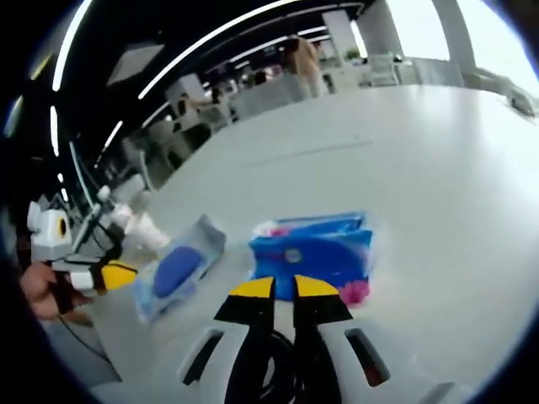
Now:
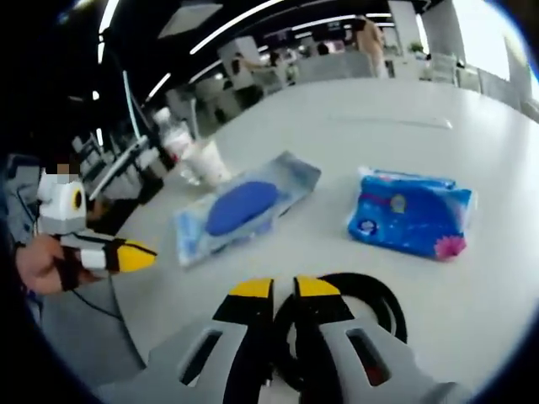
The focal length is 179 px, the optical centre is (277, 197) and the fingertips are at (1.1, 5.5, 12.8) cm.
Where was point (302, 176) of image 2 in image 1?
[213, 240]
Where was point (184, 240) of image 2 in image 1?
[140, 303]
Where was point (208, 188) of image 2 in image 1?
[152, 254]
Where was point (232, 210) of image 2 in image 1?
[169, 275]
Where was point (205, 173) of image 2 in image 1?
[145, 242]
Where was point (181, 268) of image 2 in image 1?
[142, 325]
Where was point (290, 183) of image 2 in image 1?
[206, 246]
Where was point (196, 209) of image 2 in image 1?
[145, 275]
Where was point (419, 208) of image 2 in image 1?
[317, 257]
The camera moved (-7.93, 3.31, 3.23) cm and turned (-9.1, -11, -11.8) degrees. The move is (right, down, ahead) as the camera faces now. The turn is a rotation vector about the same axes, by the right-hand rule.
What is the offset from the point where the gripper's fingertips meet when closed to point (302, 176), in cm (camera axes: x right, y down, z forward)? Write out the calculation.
Same point in image 1: (213, 240)
Lens distortion: too large to triangulate
Depth by eye ≈ 22.7 cm
Right of the camera = (x − centre x) × depth / focal length = (302 − 277) × 22.7 / 179 = 3.2 cm
Down from the camera = (y − centre y) × depth / focal length = (176 − 197) × 22.7 / 179 = -2.7 cm
From the fingertips = (right, down, depth) − fingertips = (3.2, -2.7, 22.7) − (1.1, 5.5, 12.8) = (2.1, -8.2, 9.9) cm
Between the fingers? no
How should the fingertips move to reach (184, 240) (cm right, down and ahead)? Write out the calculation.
Same point in image 1: (140, 303)
Lens distortion: too large to triangulate
Depth by eye ≈ 21.1 cm
Right of the camera ≈ -12.3 cm
Down from the camera ≈ 5.7 cm
From the fingertips = (right, down, depth) − fingertips = (-12.3, 5.7, 21.1) − (1.1, 5.5, 12.8) = (-13.4, 0.2, 8.3) cm
Between the fingers? no
